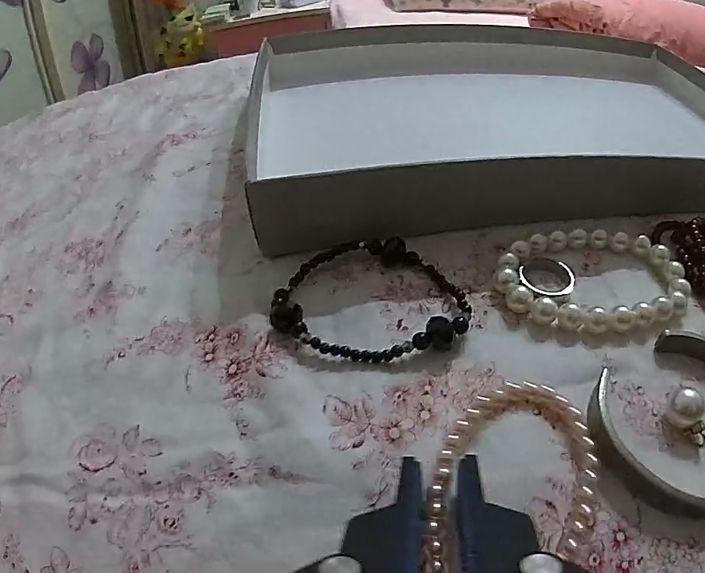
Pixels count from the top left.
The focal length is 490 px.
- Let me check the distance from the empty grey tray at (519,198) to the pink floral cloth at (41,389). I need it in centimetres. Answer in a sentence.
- In the real scene, the empty grey tray at (519,198) and the pink floral cloth at (41,389) are separated by 19.7 cm, point to point.
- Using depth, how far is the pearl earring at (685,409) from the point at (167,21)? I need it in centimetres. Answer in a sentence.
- Going straight from the pearl earring at (685,409) to the point at (167,21) covers 218.9 cm.
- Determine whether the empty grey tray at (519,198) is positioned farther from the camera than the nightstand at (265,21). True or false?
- False.
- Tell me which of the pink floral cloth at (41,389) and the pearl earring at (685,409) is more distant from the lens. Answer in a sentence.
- Of the pink floral cloth at (41,389) and the pearl earring at (685,409), the camera is farther from the pink floral cloth.
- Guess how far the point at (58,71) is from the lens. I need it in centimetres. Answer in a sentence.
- The depth at the point at (58,71) is 123.1 cm.
